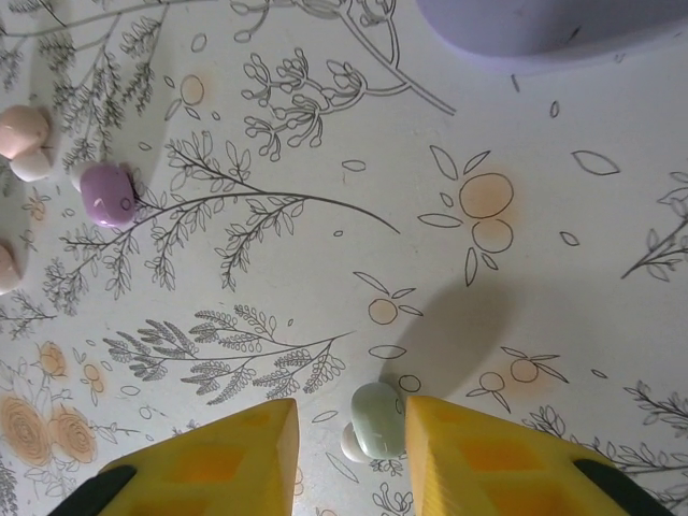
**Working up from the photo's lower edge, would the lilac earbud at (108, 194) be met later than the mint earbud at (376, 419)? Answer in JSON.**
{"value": "yes"}

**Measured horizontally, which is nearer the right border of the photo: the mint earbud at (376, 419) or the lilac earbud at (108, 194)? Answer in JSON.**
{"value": "the mint earbud"}

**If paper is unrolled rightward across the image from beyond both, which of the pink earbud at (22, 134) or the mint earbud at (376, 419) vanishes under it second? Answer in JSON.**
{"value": "the mint earbud"}

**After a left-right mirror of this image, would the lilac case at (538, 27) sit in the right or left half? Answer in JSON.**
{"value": "left"}

